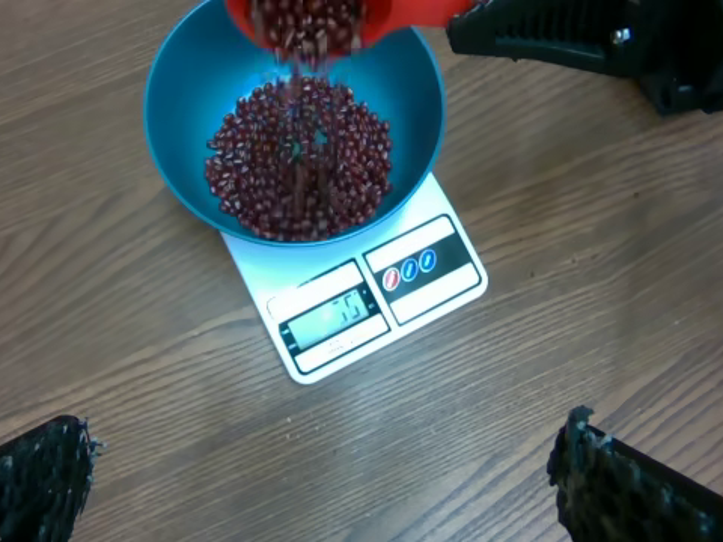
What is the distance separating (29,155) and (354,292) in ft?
0.889

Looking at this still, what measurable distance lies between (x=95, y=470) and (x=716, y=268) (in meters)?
0.467

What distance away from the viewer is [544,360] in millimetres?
354

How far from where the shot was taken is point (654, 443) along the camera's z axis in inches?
13.71

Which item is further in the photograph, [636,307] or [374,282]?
[636,307]

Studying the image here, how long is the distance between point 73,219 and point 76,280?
47mm

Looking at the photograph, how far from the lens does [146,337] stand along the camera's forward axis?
33.4 cm

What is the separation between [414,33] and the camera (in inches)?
11.20

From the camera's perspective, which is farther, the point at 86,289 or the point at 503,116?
the point at 503,116

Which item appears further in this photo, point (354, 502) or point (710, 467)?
point (710, 467)

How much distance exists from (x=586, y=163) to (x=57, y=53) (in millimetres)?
431

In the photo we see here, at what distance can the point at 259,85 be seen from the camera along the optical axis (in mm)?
337

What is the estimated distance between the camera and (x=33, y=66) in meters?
0.374

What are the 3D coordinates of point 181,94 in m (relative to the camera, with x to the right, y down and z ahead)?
(-0.111, -0.109, 0.293)

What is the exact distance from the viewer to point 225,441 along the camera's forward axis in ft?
1.060

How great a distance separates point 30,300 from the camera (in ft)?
1.090

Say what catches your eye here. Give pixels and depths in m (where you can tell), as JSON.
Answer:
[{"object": "bowl", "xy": [179, 91], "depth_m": 0.291}, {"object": "scoop", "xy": [295, 15]}]

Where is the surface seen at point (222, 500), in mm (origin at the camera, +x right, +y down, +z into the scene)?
(-92, 151, 315)
